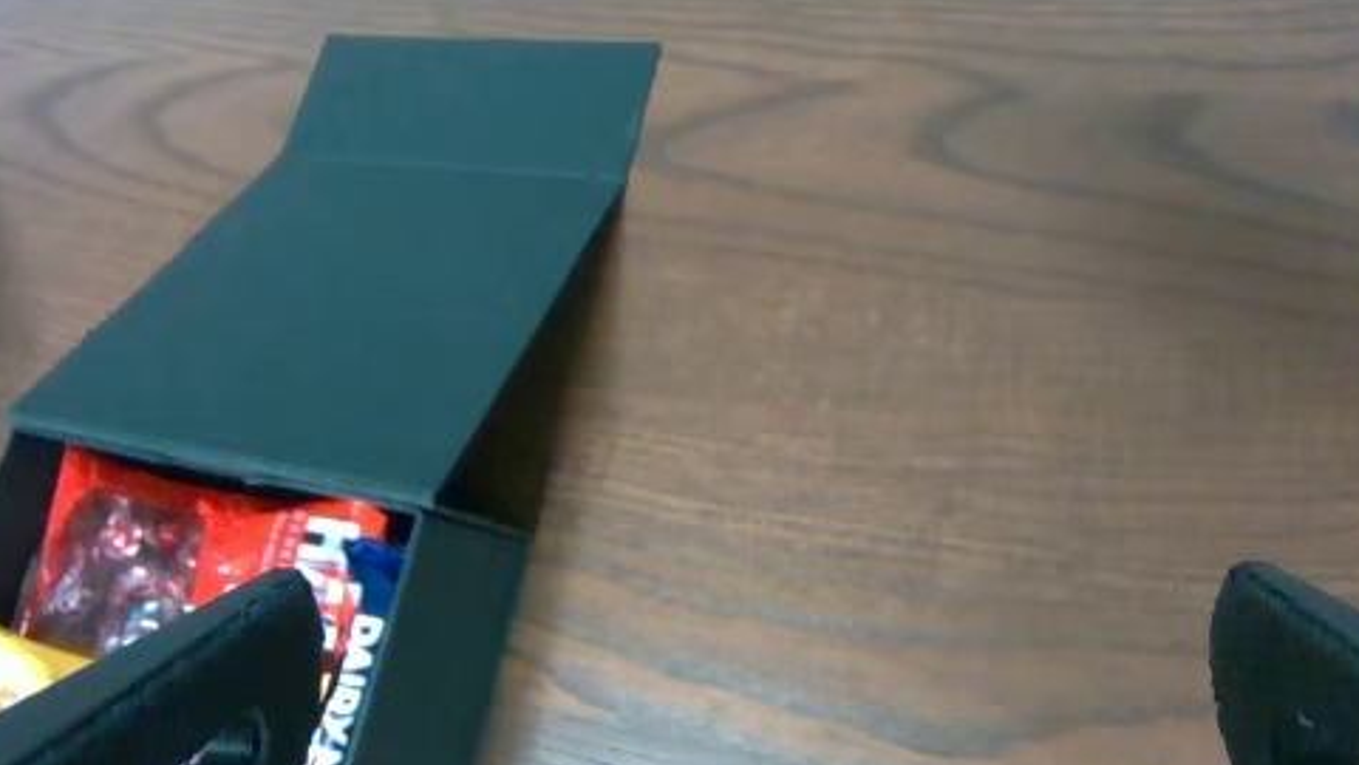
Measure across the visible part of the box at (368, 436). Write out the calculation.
True span ~ 20.6 cm
Edges: (66, 358), (540, 481)
Span in the image = sqrt((540 - 66)**2 + (481 - 358)**2) = 490 px
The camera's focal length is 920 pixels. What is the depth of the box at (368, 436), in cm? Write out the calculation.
Distance = focal length * true span / span in the image = 920 * 20.6 / 490 = 38.7 cm
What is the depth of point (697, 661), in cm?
35.2
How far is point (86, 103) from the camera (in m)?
0.538
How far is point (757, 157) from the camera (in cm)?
42.4
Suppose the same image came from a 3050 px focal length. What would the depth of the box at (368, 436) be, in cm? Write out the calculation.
Distance = focal length * true span / span in the image = 3050 * 20.6 / 490 = 128.2 cm
